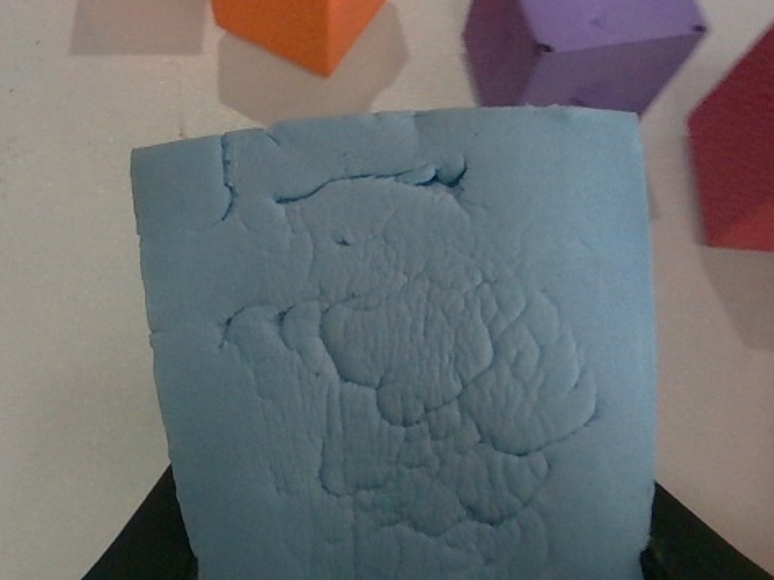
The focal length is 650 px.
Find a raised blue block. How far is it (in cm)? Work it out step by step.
Pixel: (401, 393)
Endpoints: (153, 372), (655, 372)
Size in the image = 655 - 153 = 502 px
Physical size ≈ 5.4 cm
Distance = focal length · physical size / size in the image = 650 · 5.4 / 502 = 7.0 cm
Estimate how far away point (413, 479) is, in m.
0.067
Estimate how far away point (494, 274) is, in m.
0.068
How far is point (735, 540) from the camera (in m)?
0.208
